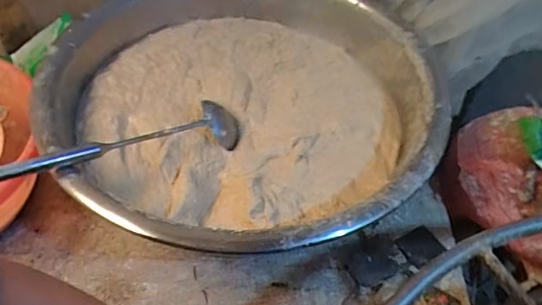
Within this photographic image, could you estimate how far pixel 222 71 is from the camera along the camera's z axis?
0.87 metres

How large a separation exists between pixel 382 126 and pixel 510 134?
22.6 cm

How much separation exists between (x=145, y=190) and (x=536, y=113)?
26.38 inches

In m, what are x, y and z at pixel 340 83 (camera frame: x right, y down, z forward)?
(0.123, -0.122, 0.836)

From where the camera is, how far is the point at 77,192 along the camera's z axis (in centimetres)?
55.2

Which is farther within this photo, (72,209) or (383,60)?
(383,60)

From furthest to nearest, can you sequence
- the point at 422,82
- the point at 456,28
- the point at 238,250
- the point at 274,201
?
1. the point at 456,28
2. the point at 422,82
3. the point at 274,201
4. the point at 238,250

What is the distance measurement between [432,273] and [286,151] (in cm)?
30.2

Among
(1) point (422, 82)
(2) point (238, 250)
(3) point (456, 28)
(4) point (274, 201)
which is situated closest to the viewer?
(2) point (238, 250)

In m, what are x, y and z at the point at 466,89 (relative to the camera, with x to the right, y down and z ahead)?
(0.360, -0.115, 0.873)

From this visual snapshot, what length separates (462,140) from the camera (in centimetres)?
79.0

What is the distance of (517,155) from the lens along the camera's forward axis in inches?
30.06

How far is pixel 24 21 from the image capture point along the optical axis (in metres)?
0.91

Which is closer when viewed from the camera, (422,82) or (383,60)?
(422,82)

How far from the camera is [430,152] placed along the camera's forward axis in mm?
604

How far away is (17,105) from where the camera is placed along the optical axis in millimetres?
753

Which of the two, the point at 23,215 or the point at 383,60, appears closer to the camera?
the point at 23,215

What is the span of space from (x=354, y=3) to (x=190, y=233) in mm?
554

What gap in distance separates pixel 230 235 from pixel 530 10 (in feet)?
2.11

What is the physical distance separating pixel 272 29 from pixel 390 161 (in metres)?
0.36

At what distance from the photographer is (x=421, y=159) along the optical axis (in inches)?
23.76

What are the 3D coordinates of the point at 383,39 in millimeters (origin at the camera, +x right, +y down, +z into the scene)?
(201, -201, 843)

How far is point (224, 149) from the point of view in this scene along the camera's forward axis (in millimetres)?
707
